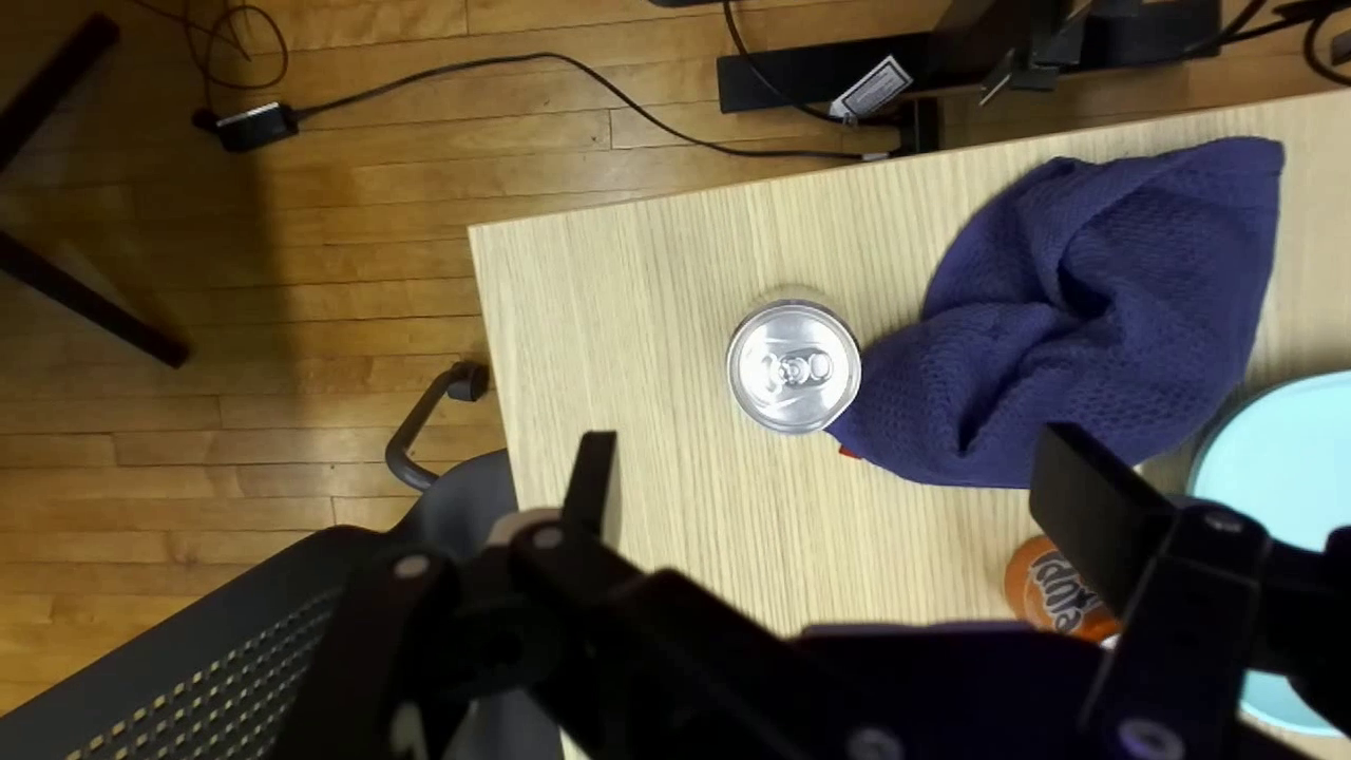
If the picture were rotated 90 degrees to the right, would the silver can at (795, 367) sit above or below the orange can at (1052, 600)? above
After rotating the image 360 degrees, is the orange can at (1052, 600) on the right or left of the silver can at (795, 367)? right
